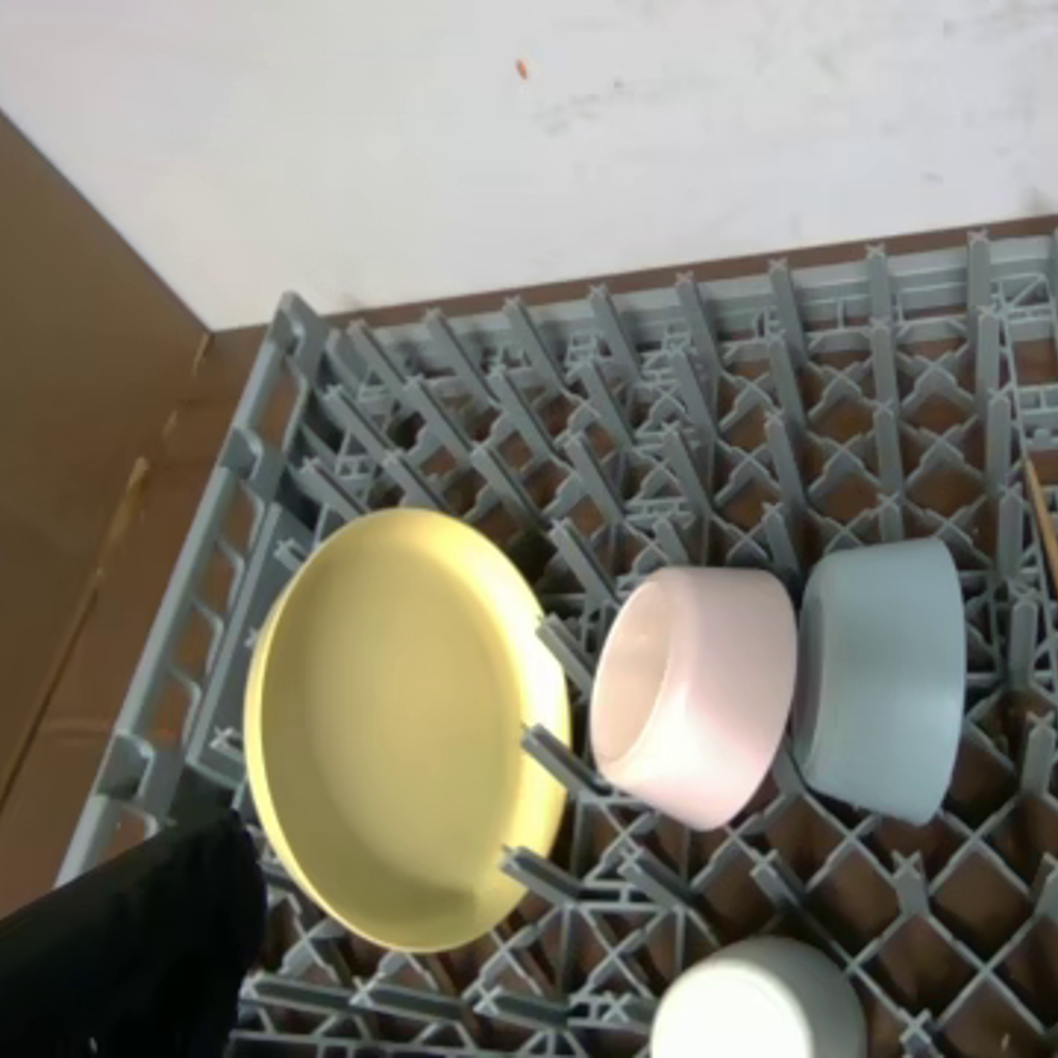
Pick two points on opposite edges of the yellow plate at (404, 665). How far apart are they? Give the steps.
True size ~ 17.9 cm
Edge pixels: (387, 945), (426, 512)
Size in pixels = sqrt((426 - 387)**2 + (945 - 512)**2) = 435 px
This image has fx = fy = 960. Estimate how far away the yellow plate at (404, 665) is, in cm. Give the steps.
Depth = focal length * true size / size in pixels = 960 * 17.9 / 435 = 39.5 cm
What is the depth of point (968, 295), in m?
0.545
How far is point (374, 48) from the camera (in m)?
0.562
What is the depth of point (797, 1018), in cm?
32.1
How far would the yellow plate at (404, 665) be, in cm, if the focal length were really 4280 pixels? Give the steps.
Depth = focal length * true size / size in pixels = 4280 * 17.9 / 435 = 176.1 cm
